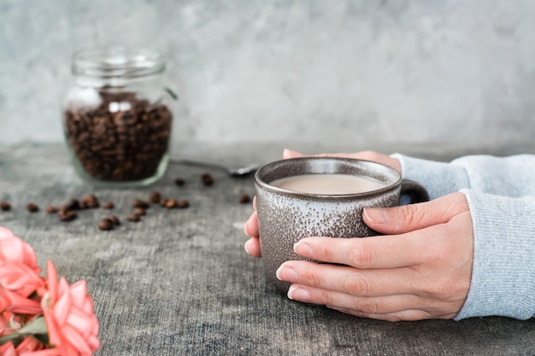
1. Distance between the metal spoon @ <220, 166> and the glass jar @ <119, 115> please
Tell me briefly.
Around 0.139 m.
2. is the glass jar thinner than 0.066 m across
No.
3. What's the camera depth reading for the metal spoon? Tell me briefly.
0.957 m, roughly.
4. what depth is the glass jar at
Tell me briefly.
Around 0.856 m.
